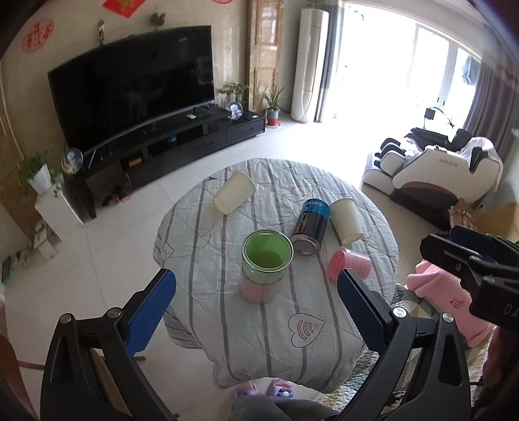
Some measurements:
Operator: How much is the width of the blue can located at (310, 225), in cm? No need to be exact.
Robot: 6
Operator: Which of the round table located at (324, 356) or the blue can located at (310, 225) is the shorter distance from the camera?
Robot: round table
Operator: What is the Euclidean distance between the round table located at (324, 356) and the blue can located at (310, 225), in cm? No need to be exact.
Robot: 26
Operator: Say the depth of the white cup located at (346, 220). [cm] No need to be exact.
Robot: 41
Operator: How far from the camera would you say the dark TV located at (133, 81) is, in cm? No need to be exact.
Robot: 112
